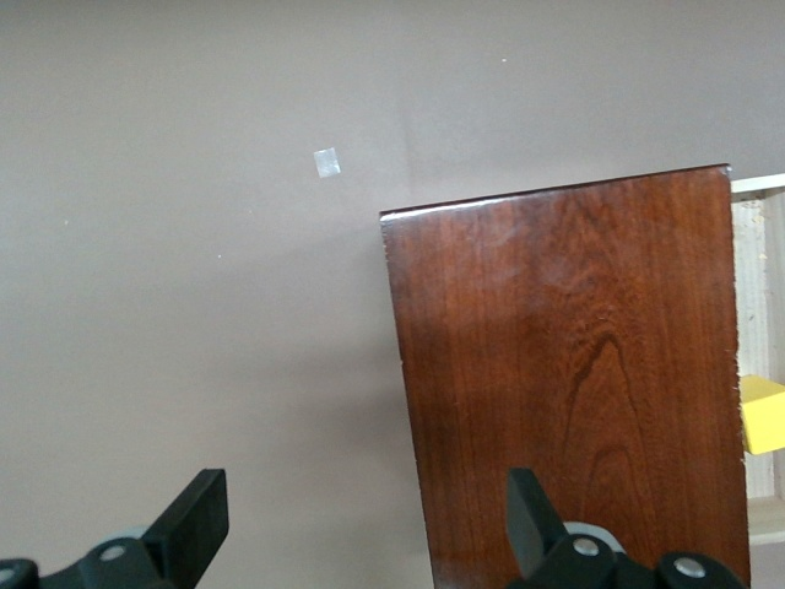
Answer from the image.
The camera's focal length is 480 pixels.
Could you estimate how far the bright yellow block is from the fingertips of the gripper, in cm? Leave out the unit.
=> 41.1
